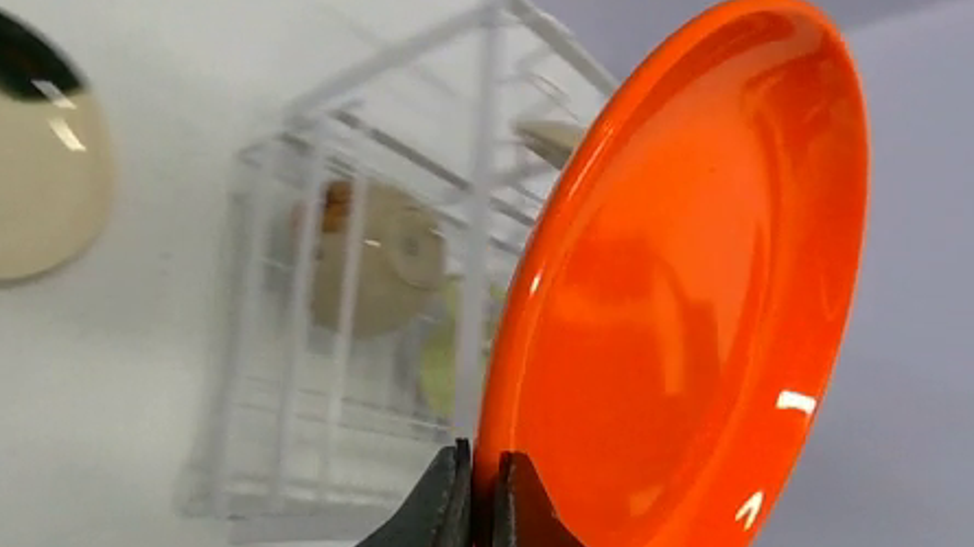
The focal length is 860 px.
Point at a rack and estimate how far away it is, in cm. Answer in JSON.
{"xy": [333, 399], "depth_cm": 63.9}
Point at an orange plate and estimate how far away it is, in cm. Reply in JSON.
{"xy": [673, 322], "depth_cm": 20.9}
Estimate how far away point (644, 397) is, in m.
0.210
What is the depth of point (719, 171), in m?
0.200
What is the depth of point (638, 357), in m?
0.204
